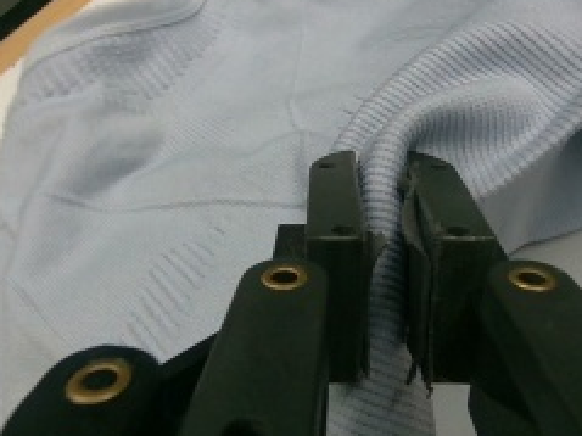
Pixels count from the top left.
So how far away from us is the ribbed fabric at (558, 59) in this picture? 0.113 m
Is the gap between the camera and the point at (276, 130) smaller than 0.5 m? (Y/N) Y
